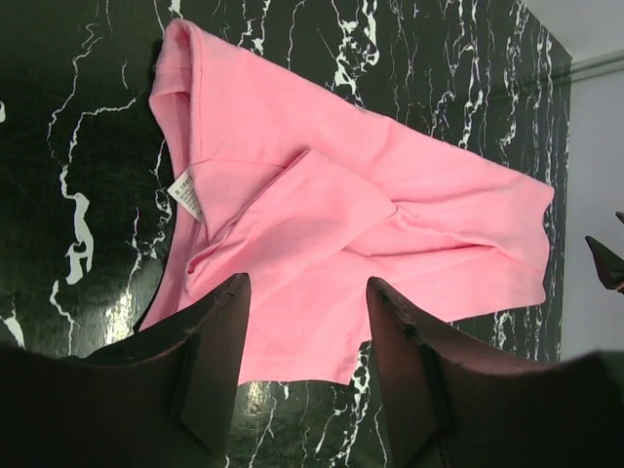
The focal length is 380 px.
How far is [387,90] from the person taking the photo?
0.391m

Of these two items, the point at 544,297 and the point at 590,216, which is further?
the point at 590,216

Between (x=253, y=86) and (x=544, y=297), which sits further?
(x=544, y=297)

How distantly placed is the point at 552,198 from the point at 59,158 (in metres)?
0.685

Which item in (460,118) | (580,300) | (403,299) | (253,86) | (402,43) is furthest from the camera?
(580,300)

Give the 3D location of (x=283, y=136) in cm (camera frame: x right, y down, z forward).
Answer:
(-2.4, -8.1, 30.5)

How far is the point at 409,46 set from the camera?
1.354 ft

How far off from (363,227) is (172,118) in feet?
0.590

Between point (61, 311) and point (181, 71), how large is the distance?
6.48 inches

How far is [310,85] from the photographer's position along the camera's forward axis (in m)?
0.312

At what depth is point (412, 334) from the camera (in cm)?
8.6

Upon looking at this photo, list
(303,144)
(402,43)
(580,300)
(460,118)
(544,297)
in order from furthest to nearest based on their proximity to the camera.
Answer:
1. (580,300)
2. (544,297)
3. (460,118)
4. (402,43)
5. (303,144)

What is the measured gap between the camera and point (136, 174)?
0.788 feet

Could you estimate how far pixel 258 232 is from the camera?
0.285m

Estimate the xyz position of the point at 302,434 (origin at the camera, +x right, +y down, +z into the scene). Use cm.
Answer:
(-0.9, 17.2, 33.1)

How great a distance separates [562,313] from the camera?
735mm

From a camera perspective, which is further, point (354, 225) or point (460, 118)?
point (460, 118)

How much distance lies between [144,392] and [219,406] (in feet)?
0.150

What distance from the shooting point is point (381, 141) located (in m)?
0.380

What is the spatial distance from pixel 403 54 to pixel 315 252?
9.87 inches

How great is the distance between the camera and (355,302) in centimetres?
35.9

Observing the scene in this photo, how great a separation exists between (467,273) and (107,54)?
1.472ft

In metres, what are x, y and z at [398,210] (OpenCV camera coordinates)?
(0.087, -0.028, 0.388)
